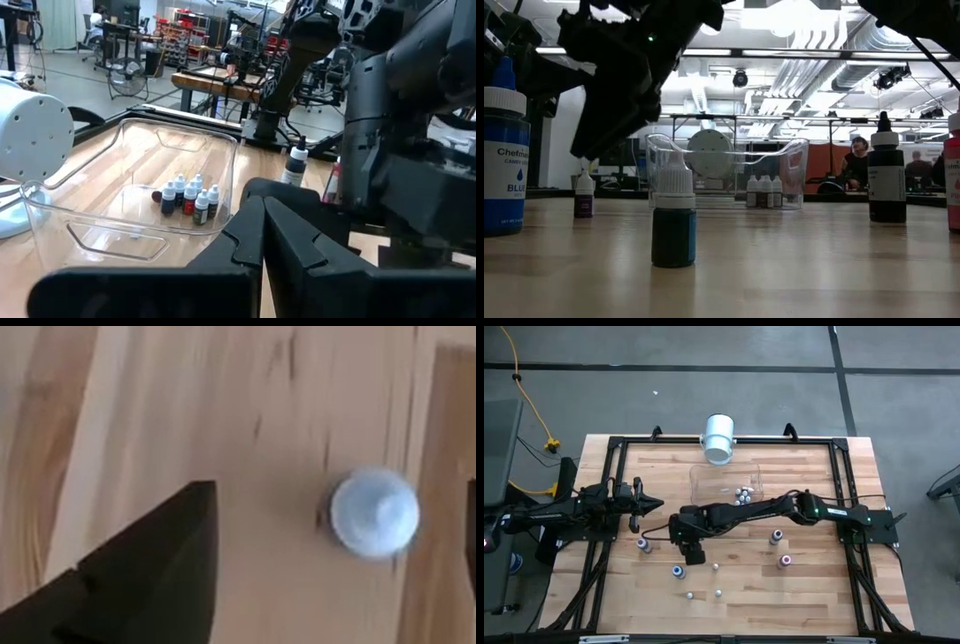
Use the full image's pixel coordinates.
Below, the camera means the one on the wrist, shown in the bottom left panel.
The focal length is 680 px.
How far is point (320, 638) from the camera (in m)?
0.165
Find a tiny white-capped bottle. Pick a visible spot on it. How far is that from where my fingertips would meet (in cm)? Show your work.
Where the fingertips would meet: at (350, 507), depth ≈ 10.9 cm
Tiny white-capped bottle: at (376, 515), depth ≈ 13.1 cm
Forward = object depth - fingertip depth = 13.1 - 10.9 = 2.2 cm
Right of the fingertips ≈ 0.7 cm
Down from the fingertips ≈ 0.5 cm
Total distance = sqrt(forward^2 + right^2 + down^2) = sqrt(2.2^2 + 0.7^2 + 0.5^2) = 2.4 cm
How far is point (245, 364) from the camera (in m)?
0.175
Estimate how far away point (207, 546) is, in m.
0.094
